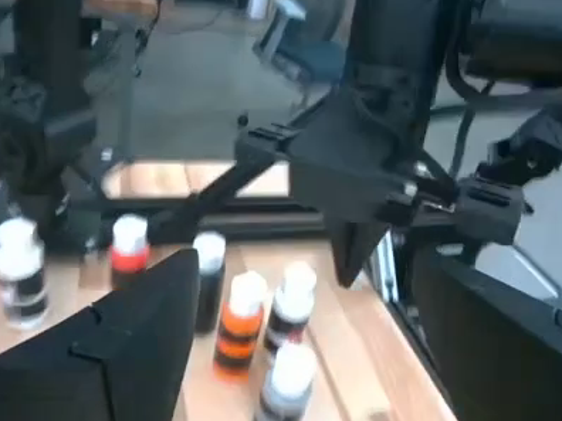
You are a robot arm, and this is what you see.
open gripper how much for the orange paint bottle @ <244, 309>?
Width-wise, the orange paint bottle @ <244, 309> comes in at 3.3 centimetres.
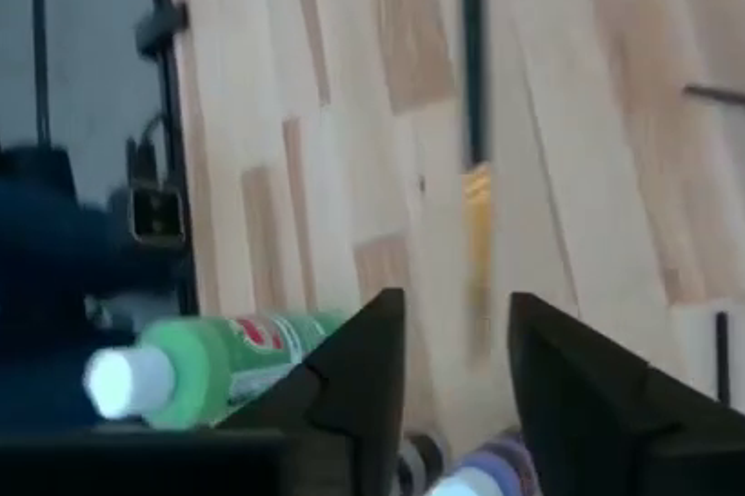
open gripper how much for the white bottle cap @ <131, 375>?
Width-wise, the white bottle cap @ <131, 375> comes in at 3.4 centimetres.
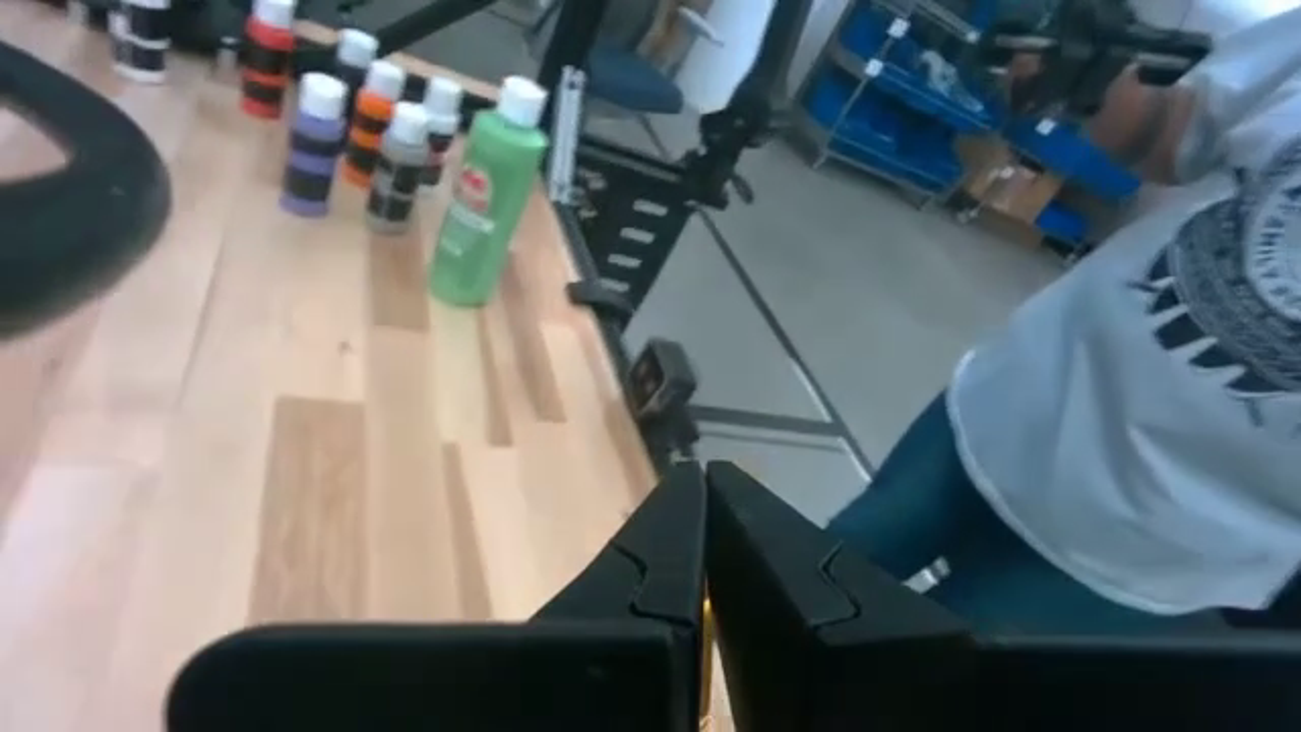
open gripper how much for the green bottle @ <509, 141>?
Width-wise, the green bottle @ <509, 141> comes in at 4.7 centimetres.
